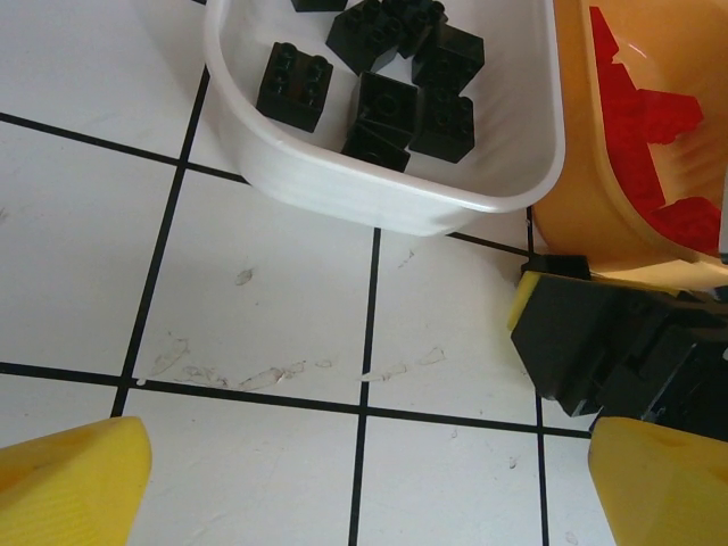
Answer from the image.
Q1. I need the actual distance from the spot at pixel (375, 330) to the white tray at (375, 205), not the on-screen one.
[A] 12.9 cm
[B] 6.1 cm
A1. [B]

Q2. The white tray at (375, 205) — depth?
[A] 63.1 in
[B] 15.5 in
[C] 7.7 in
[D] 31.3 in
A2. [C]

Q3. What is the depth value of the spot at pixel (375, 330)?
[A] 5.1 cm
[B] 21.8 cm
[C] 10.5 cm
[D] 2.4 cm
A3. [B]

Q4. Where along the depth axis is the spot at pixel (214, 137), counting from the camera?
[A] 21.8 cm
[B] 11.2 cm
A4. [A]

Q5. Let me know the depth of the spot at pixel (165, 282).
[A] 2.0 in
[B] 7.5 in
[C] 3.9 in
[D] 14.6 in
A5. [B]

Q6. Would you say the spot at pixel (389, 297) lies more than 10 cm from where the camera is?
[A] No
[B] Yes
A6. [B]

